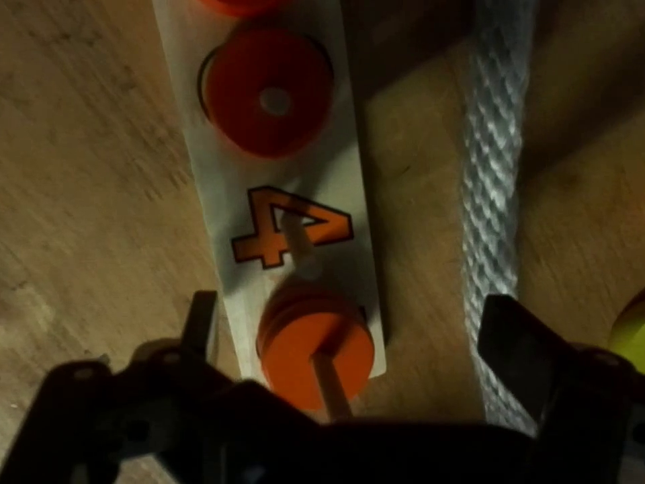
What gripper opening do I need for the orange circle located at (270, 59), in mm?
Answer: 35
Any idea how far the orange circle located at (270, 59) is from the wooden peg board located at (243, 182), in mm?
Answer: 38
How far off is the wooden peg board from whoever took this picture, in mm?
Answer: 154
Give me the range from the camera to the orange circle located at (270, 59). Give it in mm.
Answer: 132
